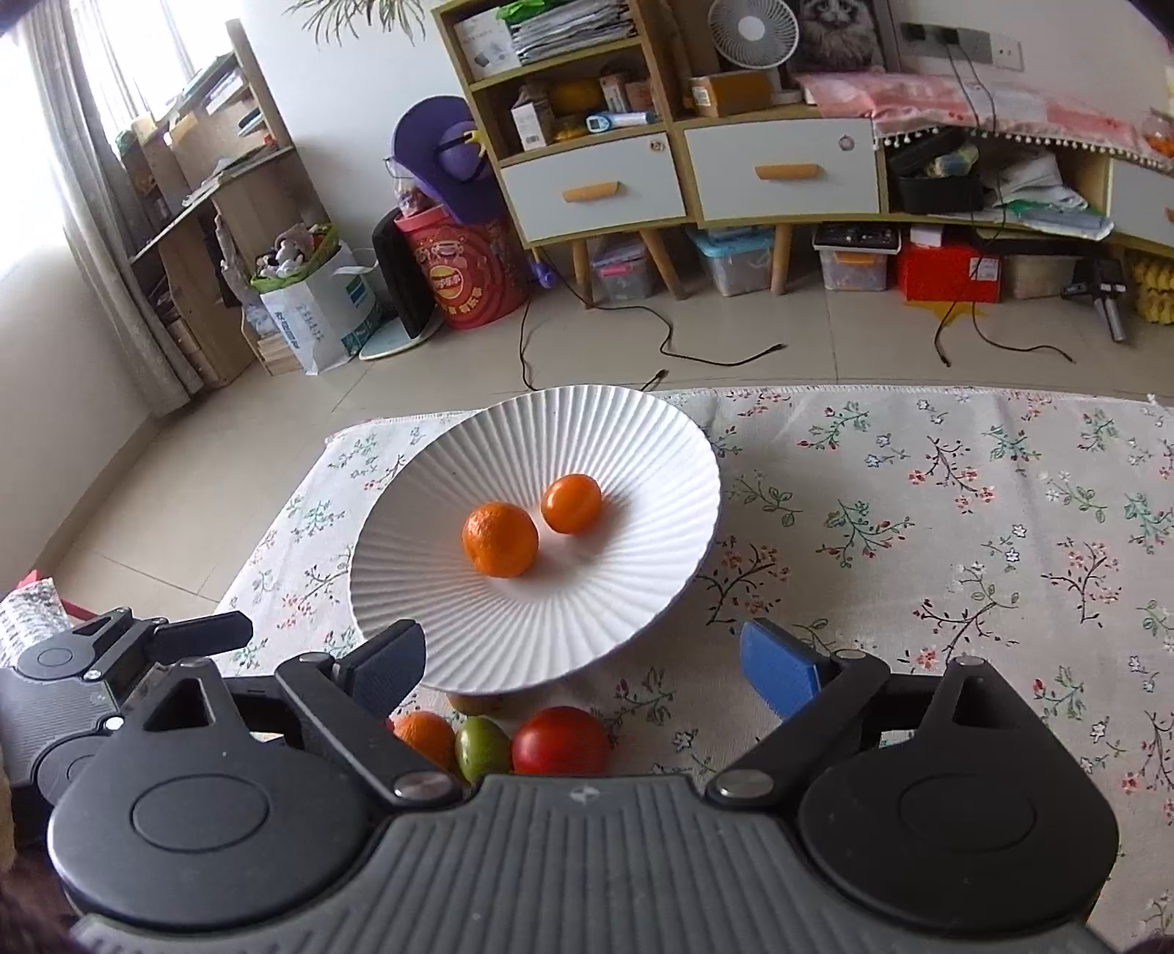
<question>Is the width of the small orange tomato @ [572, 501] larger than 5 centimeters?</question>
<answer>no</answer>
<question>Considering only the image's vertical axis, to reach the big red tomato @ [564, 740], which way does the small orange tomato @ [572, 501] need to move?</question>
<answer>down</answer>
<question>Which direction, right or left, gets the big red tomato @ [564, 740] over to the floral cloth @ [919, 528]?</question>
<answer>right</answer>
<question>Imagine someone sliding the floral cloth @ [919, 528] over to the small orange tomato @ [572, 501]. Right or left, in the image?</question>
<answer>left</answer>
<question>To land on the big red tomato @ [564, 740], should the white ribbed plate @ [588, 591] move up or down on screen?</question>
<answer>down</answer>
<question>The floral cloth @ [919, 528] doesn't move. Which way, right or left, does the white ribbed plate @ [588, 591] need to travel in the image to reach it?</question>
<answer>right</answer>
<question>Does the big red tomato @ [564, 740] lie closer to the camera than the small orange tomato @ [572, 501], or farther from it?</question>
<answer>closer</answer>
